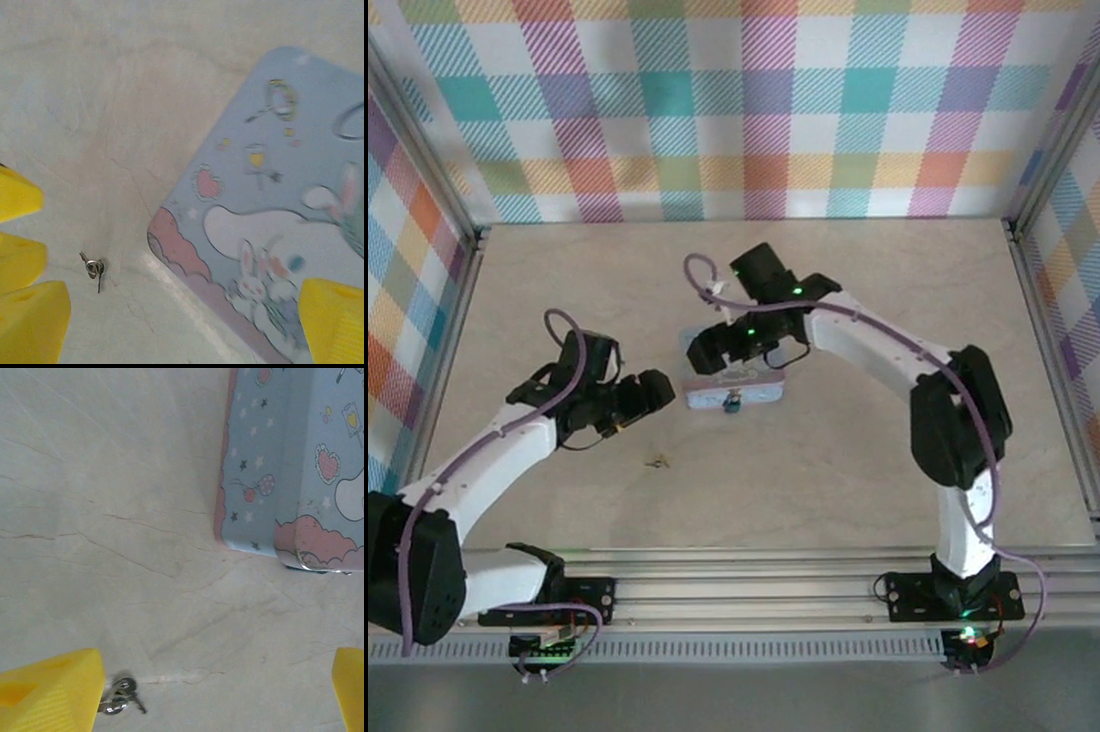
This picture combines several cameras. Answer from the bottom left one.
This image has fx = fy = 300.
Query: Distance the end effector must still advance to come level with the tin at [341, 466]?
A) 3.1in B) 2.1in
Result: A)
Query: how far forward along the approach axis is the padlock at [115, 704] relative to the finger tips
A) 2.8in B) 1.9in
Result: B)
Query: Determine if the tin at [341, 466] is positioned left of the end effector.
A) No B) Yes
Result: A)
